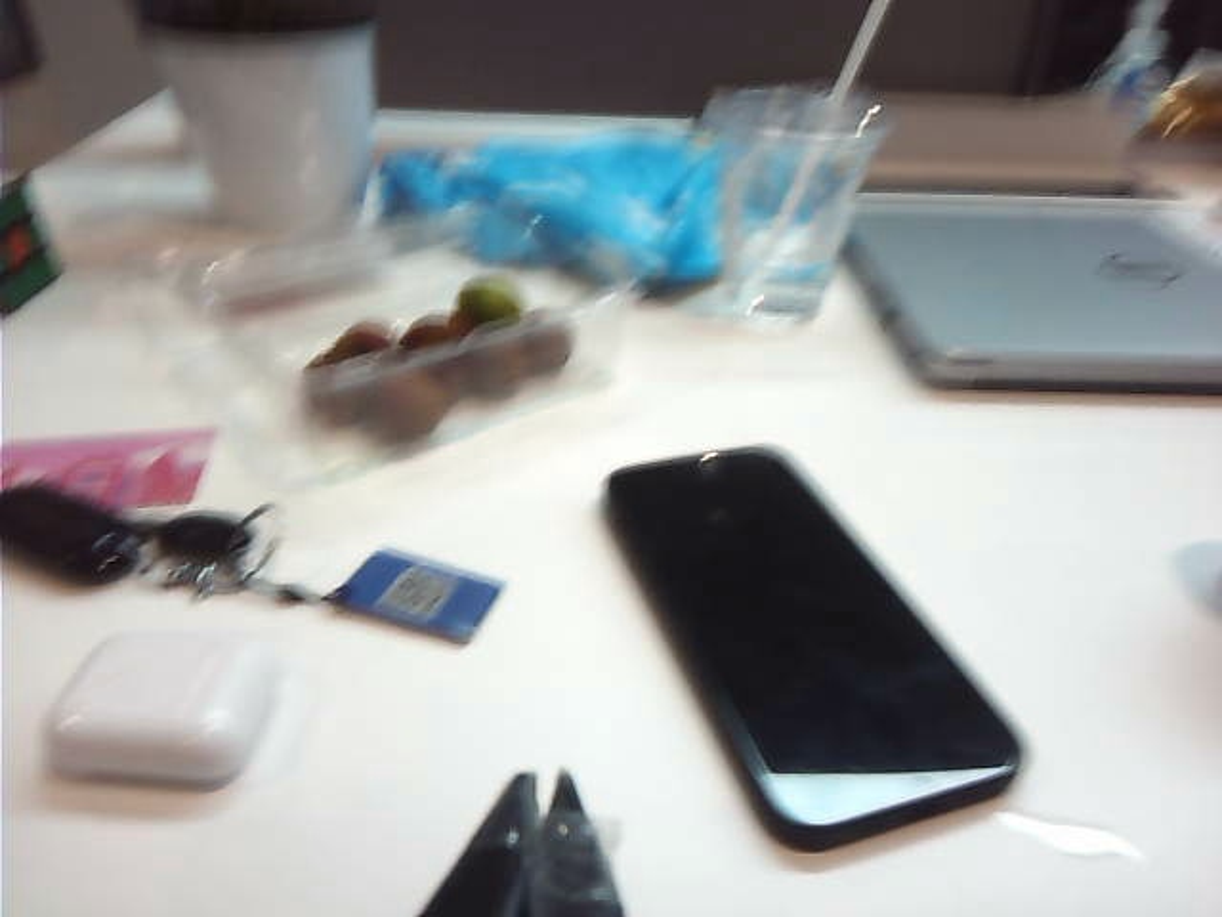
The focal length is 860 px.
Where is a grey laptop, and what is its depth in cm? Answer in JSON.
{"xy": [999, 291], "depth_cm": 48.6}
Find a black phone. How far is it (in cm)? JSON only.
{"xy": [850, 721], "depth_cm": 25.0}
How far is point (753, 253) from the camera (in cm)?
46.5
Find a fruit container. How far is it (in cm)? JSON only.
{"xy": [346, 373], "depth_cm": 31.6}
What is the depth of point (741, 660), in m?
0.267
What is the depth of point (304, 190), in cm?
54.3
